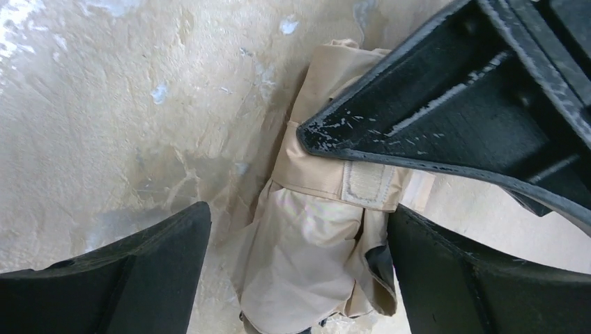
Q1. Point [33, 220] is how far from the camera?
A1. Looks like 12.7 centimetres.

Q2. Which is closer to where the photo was taken from, point [553, 226] or point [283, 207]?
A2. Point [283, 207] is nearer the lens.

Q3. Which is the more distant of point [392, 236] and point [210, 173]?
A3. It's point [210, 173].

Q4. What's the range from the camera to point [464, 35]?
A4. That's 10.7 centimetres.

Q5. From where this photo was taken, how far away is point [171, 110]?
A5. I'd say 13.9 centimetres.

Q6. What's the length of the vector from point [171, 110] to point [210, 173]?
A6. About 3.6 centimetres, straight-line.

Q7. How far would I have to move to get from point [464, 35] to point [553, 226] in a straight line?
A7. It comes to 37.2 centimetres.

